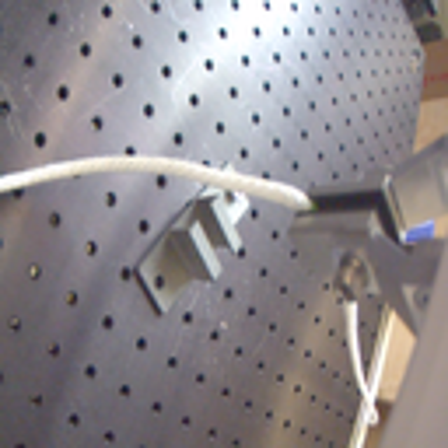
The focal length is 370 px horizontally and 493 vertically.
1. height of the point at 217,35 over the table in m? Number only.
0.000
